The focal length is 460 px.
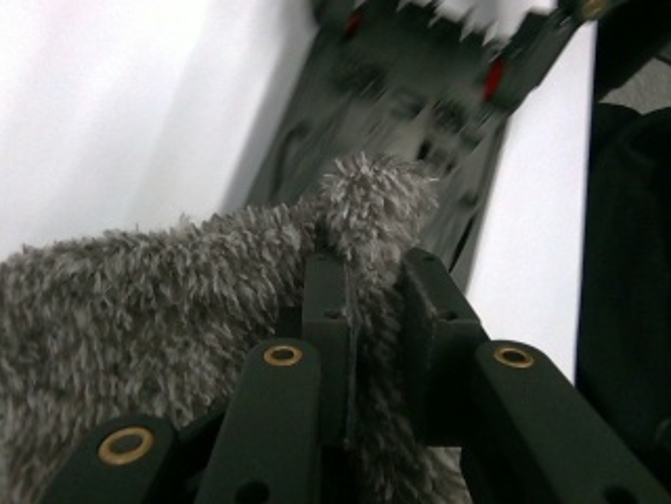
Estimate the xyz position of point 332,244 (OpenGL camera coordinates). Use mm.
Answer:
(-1, 2, -96)

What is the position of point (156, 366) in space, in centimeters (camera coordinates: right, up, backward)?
(-3.7, -2.4, -9.3)

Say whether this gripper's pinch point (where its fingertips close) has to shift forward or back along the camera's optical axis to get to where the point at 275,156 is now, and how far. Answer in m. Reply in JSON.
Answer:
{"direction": "forward", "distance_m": 0.039}

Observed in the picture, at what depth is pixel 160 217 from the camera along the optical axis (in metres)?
0.142

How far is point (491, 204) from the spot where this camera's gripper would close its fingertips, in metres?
0.085

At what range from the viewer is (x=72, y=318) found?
95 millimetres

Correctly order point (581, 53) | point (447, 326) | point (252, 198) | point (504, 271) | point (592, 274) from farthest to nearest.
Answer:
point (592, 274) → point (581, 53) → point (504, 271) → point (252, 198) → point (447, 326)

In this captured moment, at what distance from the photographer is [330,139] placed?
6.02 inches

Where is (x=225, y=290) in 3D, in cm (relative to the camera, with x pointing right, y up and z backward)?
(-2.3, -0.8, -9.6)

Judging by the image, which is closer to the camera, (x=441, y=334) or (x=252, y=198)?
(x=441, y=334)

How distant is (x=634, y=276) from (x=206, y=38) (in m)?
0.257

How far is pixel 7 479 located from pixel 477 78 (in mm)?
171

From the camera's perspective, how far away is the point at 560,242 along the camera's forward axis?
0.182 meters

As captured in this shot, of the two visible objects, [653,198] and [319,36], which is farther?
[653,198]

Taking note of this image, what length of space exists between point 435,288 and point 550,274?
4.54 inches

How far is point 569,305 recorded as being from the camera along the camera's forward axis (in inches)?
6.97

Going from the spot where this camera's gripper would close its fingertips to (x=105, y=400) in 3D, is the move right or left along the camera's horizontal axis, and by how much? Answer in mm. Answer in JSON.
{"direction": "left", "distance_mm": 54}

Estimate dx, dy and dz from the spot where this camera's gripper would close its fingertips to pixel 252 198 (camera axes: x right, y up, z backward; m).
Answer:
(-0.035, 0.025, -0.036)

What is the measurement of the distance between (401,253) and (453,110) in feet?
0.279

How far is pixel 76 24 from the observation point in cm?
14.8

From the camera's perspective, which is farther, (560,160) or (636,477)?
(560,160)

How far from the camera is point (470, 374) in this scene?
7.1 centimetres

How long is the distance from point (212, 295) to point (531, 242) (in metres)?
0.132

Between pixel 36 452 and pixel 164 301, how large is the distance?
3.7 cm

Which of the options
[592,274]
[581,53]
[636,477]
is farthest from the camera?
[592,274]

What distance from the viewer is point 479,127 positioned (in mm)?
160

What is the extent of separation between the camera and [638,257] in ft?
0.875
